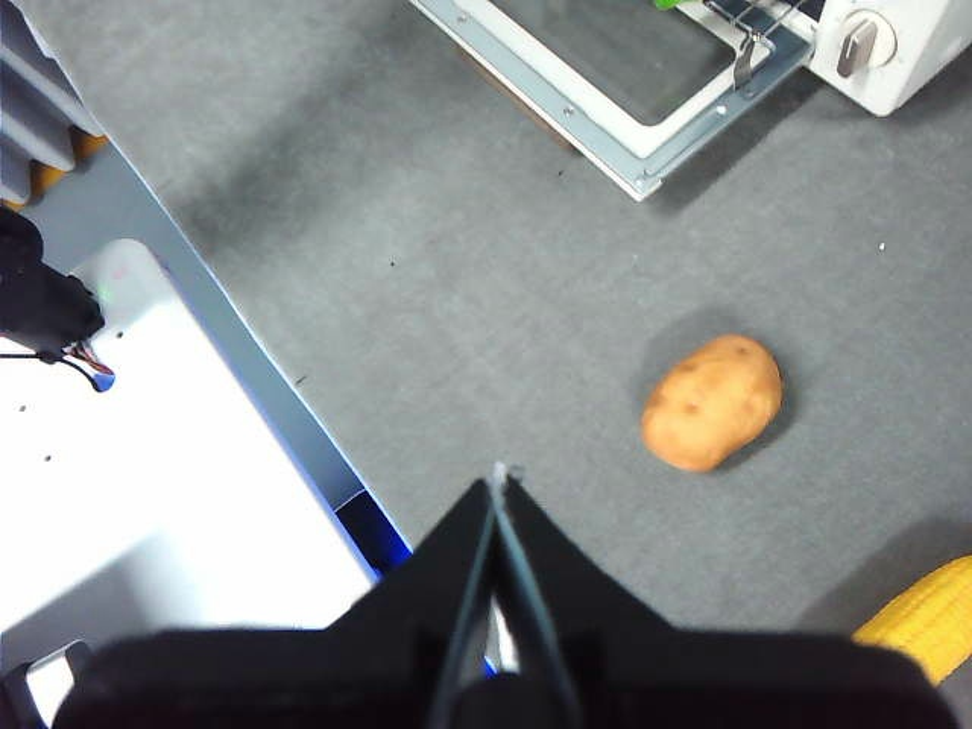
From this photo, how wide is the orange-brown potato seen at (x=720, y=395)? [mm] 60
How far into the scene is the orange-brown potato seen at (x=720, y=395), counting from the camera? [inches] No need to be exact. 15
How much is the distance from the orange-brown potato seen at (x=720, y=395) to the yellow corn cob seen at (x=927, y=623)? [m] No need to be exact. 0.15
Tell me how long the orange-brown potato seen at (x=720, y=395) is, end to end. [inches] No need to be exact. 4
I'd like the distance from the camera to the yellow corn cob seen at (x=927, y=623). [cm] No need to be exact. 35
